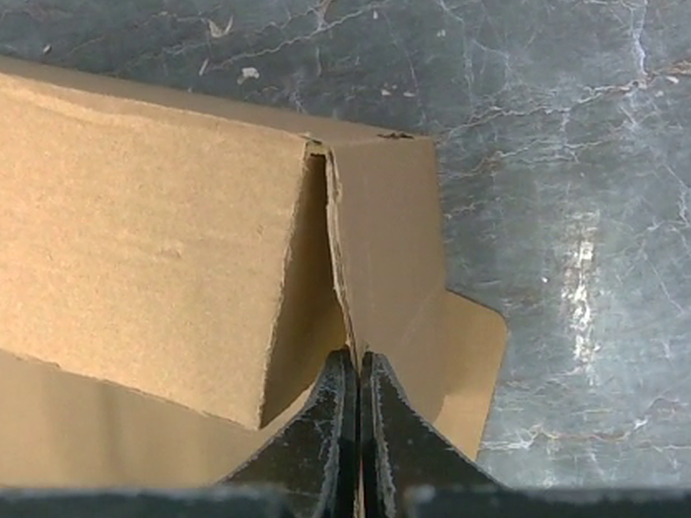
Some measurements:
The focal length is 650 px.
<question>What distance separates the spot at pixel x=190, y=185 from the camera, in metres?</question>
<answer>Close to 0.13 metres.</answer>
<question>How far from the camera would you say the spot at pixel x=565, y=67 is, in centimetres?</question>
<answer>It's about 27 centimetres away.</answer>
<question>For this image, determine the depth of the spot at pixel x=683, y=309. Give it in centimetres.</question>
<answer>Estimated at 28 centimetres.</answer>
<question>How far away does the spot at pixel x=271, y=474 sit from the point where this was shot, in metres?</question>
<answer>Depth: 0.08 metres.</answer>
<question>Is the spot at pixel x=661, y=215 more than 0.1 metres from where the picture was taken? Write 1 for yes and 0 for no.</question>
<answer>1</answer>
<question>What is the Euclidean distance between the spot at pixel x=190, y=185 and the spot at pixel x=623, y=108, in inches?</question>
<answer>My estimate is 8 inches.</answer>
